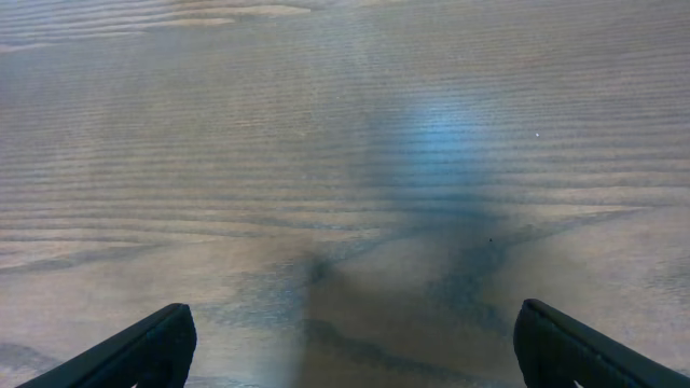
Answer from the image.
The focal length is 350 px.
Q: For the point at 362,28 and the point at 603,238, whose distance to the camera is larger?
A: That's the point at 362,28.
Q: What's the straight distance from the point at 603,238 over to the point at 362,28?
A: 203 millimeters
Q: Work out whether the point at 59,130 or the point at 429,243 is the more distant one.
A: Looks like the point at 59,130.
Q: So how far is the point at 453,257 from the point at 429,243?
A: Close to 14 millimeters.
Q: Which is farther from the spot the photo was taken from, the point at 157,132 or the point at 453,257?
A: The point at 157,132 is further.
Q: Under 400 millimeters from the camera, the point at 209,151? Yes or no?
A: yes
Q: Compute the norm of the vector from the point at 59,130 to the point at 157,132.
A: 80 millimeters
